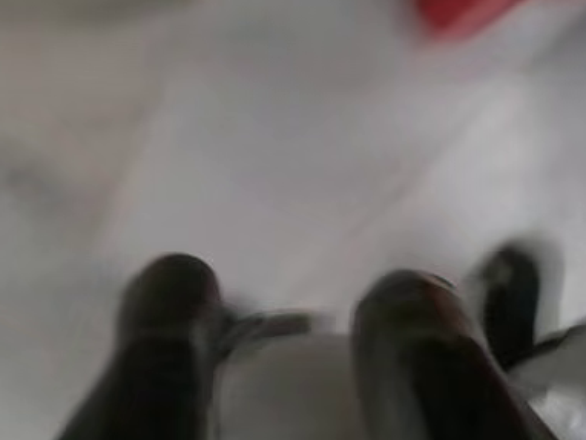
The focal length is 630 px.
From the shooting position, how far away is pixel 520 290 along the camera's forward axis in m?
0.67

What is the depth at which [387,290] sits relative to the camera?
0.10 metres

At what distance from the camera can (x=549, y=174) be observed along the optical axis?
2.217ft

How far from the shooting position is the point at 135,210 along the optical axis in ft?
1.99

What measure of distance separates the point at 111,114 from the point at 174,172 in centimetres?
8.3

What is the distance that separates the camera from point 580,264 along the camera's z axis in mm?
681

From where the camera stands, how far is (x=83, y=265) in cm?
59.9

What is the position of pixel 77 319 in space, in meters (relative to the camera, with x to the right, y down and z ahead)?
(-0.213, 0.098, 0.597)

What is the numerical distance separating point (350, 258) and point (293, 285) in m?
0.06

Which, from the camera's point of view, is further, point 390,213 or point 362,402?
point 390,213

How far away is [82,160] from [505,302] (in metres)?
0.46

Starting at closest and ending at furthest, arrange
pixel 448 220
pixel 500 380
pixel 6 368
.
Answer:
pixel 500 380 < pixel 6 368 < pixel 448 220

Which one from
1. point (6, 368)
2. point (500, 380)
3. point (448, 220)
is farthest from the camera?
point (448, 220)

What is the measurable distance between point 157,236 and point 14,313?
0.524 ft

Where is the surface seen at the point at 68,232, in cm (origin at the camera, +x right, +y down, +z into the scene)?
(-22.0, 1.2, 59.8)

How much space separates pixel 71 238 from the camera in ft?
1.96

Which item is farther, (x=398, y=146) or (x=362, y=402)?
(x=398, y=146)

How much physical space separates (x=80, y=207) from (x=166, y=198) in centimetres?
8.4

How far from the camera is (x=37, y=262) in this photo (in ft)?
1.95

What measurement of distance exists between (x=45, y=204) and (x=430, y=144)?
1.275ft

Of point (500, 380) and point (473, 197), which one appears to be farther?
point (473, 197)

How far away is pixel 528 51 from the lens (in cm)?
67.5

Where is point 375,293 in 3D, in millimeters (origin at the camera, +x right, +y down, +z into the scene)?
(12, 11, 97)
